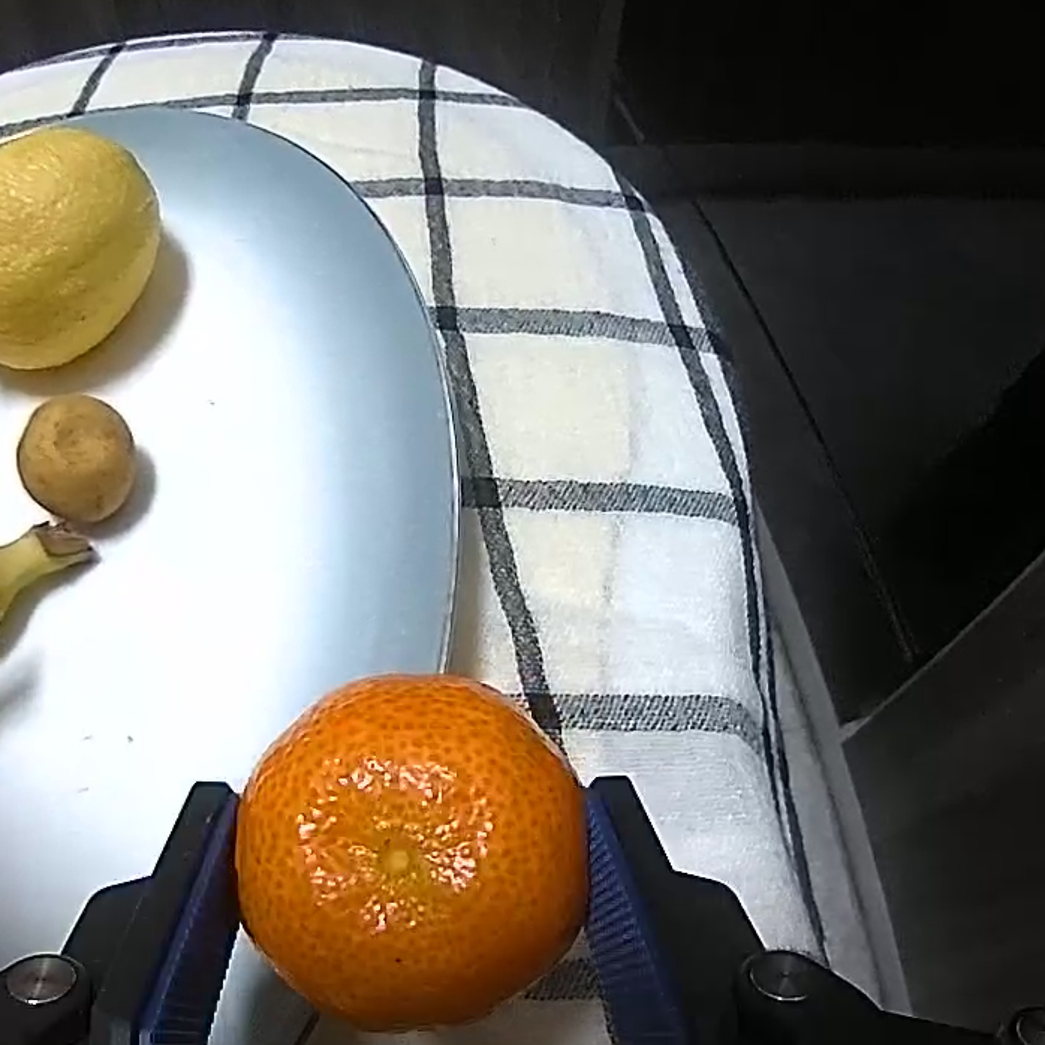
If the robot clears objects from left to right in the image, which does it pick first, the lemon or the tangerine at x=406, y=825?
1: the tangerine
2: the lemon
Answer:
2
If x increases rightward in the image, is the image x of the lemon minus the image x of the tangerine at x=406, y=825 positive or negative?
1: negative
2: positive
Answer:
1
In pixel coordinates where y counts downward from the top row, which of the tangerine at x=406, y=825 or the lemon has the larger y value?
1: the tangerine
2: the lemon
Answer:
1
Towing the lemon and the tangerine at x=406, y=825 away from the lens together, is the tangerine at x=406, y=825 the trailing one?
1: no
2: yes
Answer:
2
